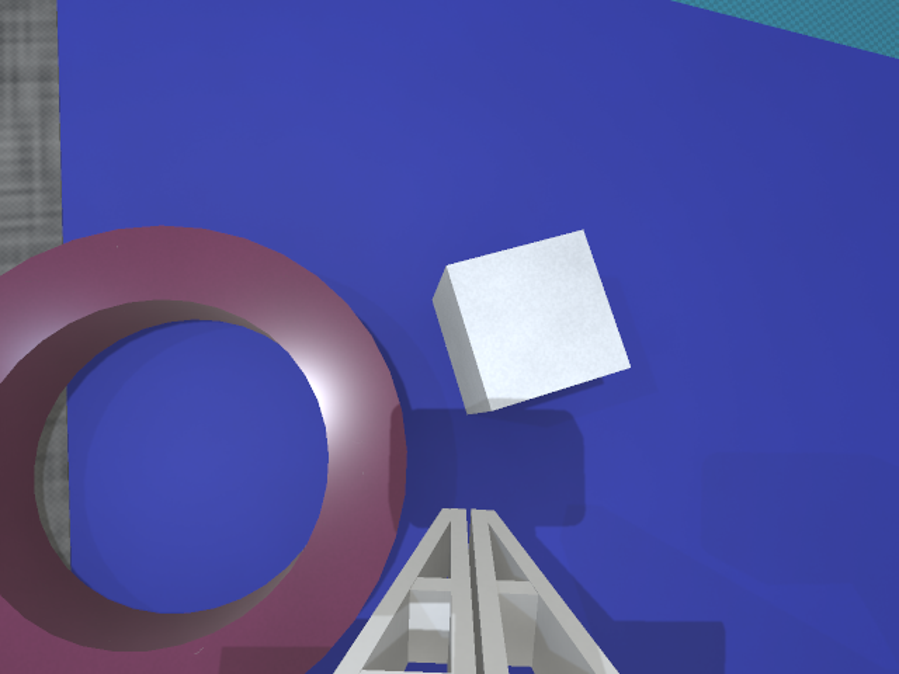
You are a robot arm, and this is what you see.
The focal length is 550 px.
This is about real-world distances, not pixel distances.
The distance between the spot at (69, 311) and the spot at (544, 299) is 10.9 cm.
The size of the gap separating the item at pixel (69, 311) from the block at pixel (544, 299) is 1.9 cm.
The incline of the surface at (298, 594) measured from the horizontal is 0 deg.
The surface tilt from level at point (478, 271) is 0 deg.
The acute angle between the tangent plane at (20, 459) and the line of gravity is 0 deg.
